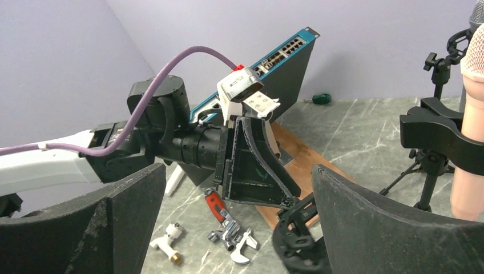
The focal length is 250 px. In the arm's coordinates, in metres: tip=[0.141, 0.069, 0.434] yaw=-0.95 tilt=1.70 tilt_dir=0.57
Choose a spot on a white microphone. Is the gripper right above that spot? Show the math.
White microphone: pixel (468, 185)
Spot straight below the gripper: (287, 251)
Gap right in the picture ~ 0.189 m
Gap up in the picture ~ 0.056 m
Picture right, in the arm's axes = (cos(yaw), sin(yaw)) = (cos(-0.95), sin(-0.95)) = (0.582, -0.813)
Picture up, in the arm's axes = (-sin(yaw), cos(yaw)) = (0.813, 0.582)
Move = gap right * picture right + gap up * picture up = 0.189 * (0.582, -0.813) + 0.056 * (0.813, 0.582) = (0.156, -0.121) m
Goal = tip + move = (0.141, 0.069) + (0.156, -0.121) = (0.297, -0.052) m
Length of the move = sqrt(0.156**2 + (-0.121)**2) = 0.197 m
Lined up (within 0.02 m)? 0.197 >= 0.02, so no
